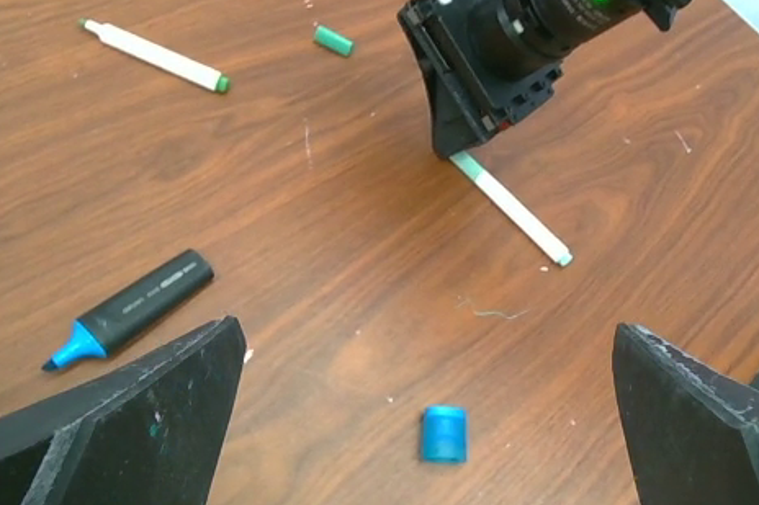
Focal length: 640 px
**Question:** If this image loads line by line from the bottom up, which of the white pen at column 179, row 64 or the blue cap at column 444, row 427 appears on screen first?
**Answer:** the blue cap

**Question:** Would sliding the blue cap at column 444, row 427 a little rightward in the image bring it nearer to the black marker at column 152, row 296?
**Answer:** no

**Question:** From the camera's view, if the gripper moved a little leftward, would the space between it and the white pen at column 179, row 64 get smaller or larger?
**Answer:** smaller

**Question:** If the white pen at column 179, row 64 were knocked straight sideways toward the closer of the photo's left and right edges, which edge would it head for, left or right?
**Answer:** left

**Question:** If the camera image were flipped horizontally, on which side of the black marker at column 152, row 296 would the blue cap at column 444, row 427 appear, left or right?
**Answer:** left

